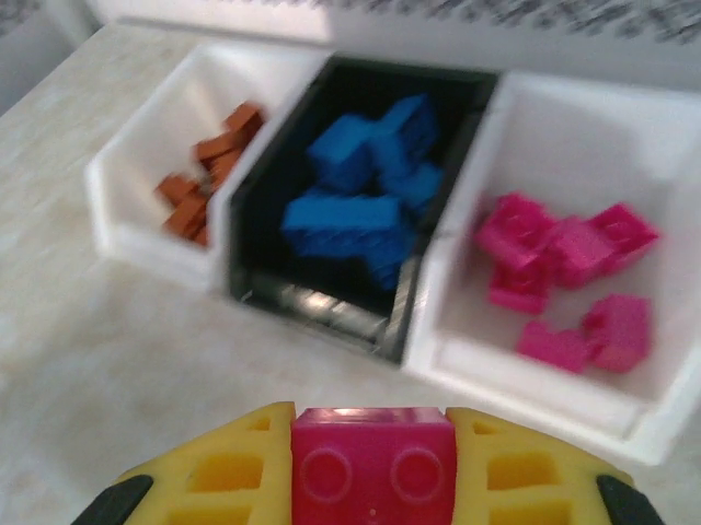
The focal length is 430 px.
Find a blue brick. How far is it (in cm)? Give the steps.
Position in the image: (340, 155)
Edges: (320, 182), (372, 131)
Size in the image = sqrt((372 - 320)**2 + (182 - 131)**2) = 73 px
Real size ~ 5.1 cm
Depth = focal length * real size / size in the image = 430 * 5.1 / 73 = 30.0 cm
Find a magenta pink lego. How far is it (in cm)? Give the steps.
Position in the image: (627, 230)
Edges: (609, 208), (636, 261)
Size in the image = sqrt((636 - 609)**2 + (261 - 208)**2) = 59 px
Real size ~ 3.5 cm
Depth = focal length * real size / size in the image = 430 * 3.5 / 59 = 25.5 cm
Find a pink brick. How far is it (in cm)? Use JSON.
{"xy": [565, 350], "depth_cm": 21.3}
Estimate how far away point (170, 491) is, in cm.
6.0
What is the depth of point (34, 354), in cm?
31.8
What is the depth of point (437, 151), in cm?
30.1
